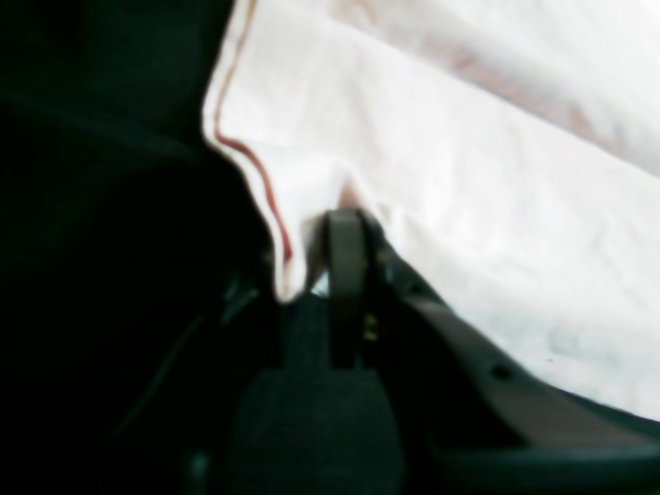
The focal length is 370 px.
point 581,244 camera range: 169 mm
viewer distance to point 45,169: 105 mm
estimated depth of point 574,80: 187 mm
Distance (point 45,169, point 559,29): 235 mm
